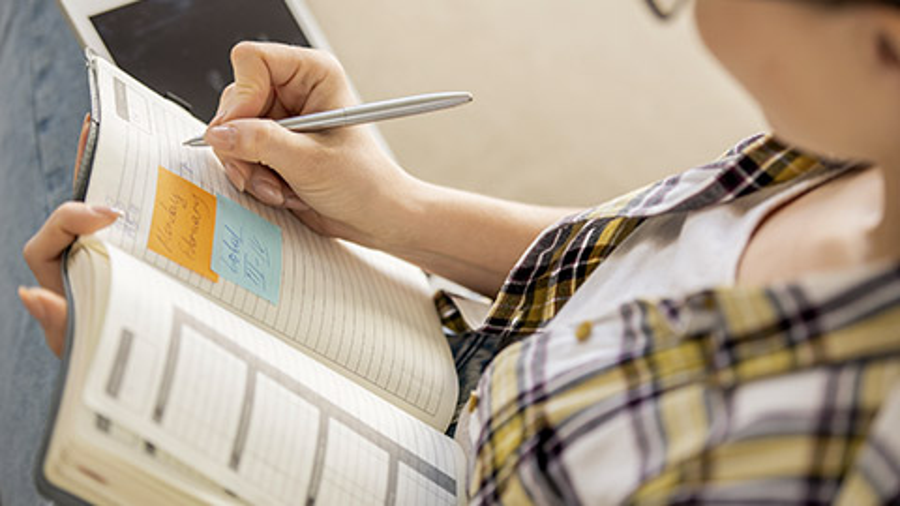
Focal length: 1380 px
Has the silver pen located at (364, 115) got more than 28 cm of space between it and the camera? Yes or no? yes
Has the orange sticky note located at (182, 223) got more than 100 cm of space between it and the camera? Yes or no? no
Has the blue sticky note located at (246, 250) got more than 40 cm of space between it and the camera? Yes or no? yes
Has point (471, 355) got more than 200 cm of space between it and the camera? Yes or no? no
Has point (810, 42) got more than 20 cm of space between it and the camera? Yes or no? yes
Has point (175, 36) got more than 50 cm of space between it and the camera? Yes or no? yes
